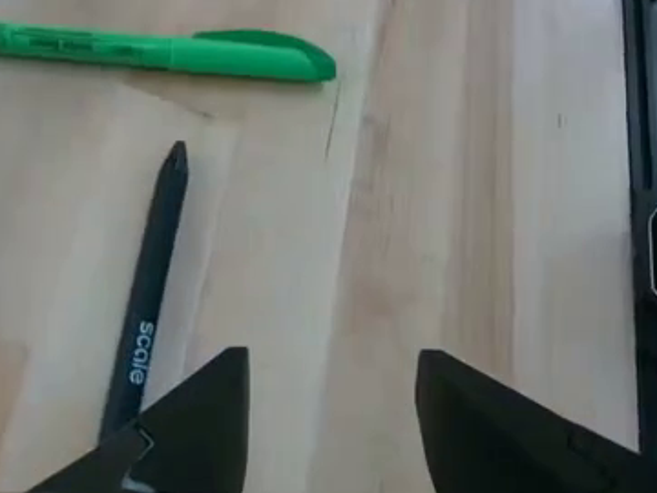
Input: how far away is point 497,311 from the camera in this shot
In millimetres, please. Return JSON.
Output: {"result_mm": 239}
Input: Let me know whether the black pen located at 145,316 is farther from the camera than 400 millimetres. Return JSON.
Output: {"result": false}
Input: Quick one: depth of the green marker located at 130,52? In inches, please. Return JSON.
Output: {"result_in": 8}
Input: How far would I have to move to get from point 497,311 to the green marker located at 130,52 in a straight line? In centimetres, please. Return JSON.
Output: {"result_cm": 17}
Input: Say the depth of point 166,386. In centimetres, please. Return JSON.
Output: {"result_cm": 17}
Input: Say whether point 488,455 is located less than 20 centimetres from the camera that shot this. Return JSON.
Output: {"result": true}
